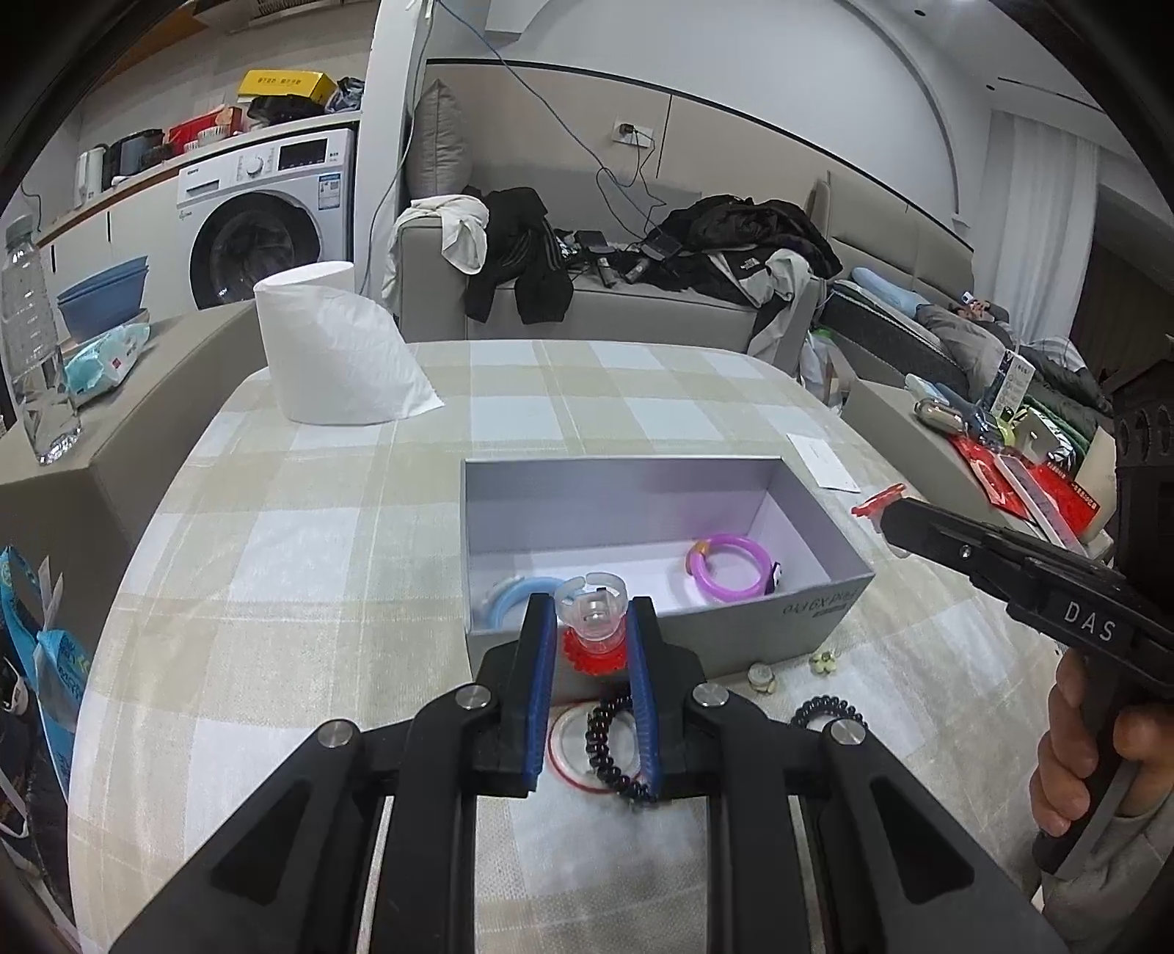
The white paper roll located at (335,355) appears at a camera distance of 11.8 inches.
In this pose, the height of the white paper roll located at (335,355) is 4.6 inches.
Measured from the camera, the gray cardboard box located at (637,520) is 9.9 inches away.
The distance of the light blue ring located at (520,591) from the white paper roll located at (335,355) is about 9.6 inches.
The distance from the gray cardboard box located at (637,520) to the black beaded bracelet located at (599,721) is 4.6 inches.
